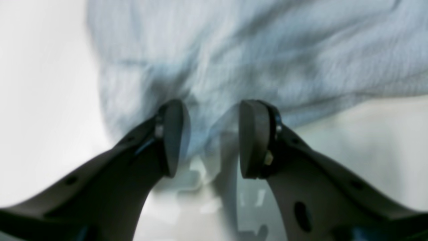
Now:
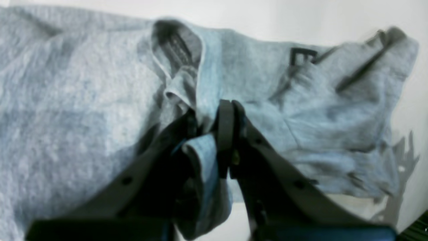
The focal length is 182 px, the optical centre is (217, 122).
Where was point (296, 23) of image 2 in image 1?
out of view
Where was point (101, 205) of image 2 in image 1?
on the gripper
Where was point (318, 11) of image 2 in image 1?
out of view
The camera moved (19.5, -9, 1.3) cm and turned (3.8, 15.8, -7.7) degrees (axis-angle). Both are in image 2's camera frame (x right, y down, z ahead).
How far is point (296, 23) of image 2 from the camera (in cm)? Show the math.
In image 1: out of view, so can't triangulate
Depth ~ 20.8 cm
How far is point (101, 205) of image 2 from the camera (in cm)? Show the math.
In image 1: it moves with the camera, so can't triangulate
Depth ~ 5.3 cm
